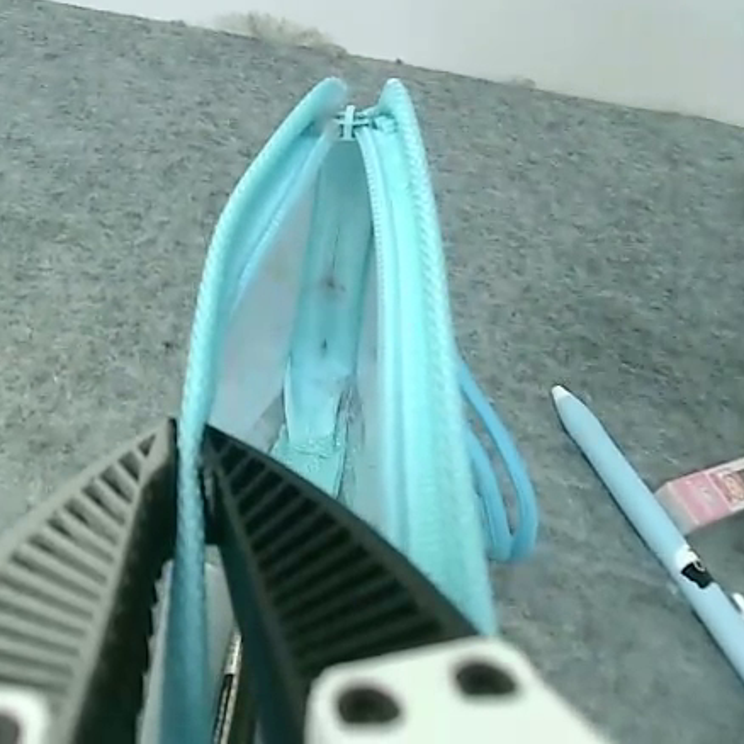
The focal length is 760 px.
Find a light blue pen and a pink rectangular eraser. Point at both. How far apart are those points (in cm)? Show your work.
Light blue pen: pixel (671, 549), depth ≈ 32.7 cm
Pink rectangular eraser: pixel (731, 486), depth ≈ 35.5 cm
Difference in the image plane ≈ 4.8 cm
Depth difference = 35.5 - 32.7 = 2.8 cm
Straight-line distance = √(difference in the image plane² + depth difference²) = √(4.8² + 2.8²) = 5.6 cm
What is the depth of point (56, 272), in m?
0.40
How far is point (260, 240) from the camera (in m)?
0.17
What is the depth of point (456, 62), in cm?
58.7
